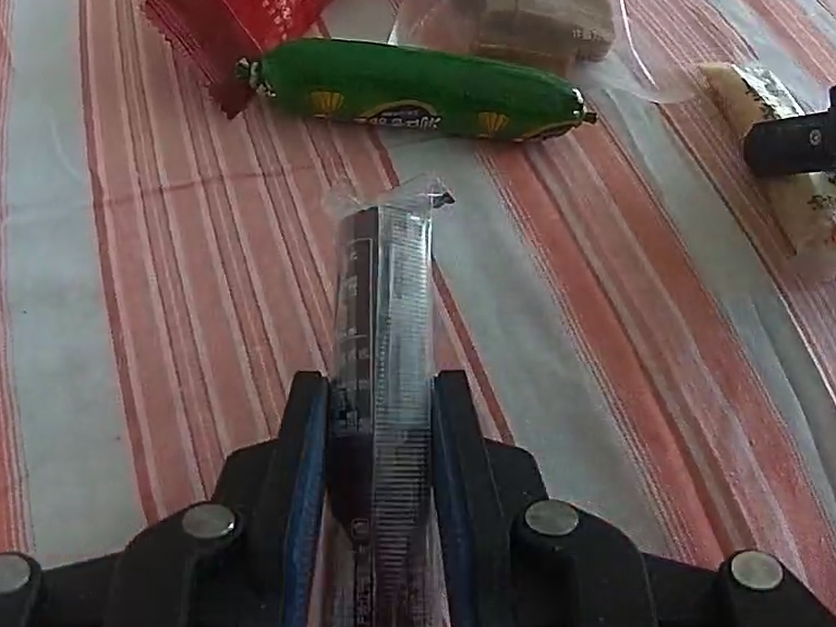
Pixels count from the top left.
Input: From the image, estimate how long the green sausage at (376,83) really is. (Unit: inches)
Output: Approximately 4 in.
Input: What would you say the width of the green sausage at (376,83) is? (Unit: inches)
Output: I'd put it at 1 in.
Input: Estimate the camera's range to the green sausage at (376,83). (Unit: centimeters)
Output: Around 19 cm.
